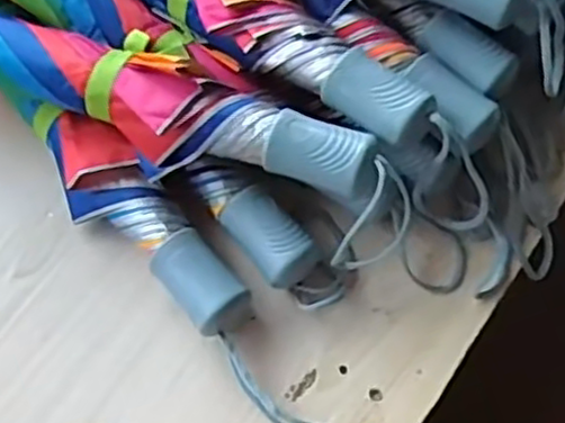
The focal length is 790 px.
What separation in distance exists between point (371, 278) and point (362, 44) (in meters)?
0.142

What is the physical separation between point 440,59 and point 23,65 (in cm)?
24.9

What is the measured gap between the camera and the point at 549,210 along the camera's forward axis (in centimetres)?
50.1

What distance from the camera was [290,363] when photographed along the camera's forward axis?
0.469 meters

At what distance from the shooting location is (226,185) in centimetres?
47.7

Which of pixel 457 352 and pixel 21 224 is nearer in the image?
pixel 457 352

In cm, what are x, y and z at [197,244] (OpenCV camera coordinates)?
(-5.0, 2.0, 46.8)

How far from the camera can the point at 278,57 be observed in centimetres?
45.3

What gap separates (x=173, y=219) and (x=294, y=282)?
8.1 cm

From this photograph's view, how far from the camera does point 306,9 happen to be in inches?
18.71

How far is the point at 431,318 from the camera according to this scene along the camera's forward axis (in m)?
0.473

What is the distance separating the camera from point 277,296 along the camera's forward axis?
0.483 m

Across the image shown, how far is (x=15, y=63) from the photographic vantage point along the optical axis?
1.525ft

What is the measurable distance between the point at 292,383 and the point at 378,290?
7.7 centimetres

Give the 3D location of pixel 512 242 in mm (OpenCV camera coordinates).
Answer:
(141, 19, 487)

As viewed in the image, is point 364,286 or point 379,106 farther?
point 364,286

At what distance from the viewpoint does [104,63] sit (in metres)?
0.461

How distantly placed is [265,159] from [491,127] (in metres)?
0.135

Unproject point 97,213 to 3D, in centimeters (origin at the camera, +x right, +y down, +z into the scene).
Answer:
(-11.2, 0.1, 47.6)

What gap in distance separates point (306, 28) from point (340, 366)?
197 millimetres
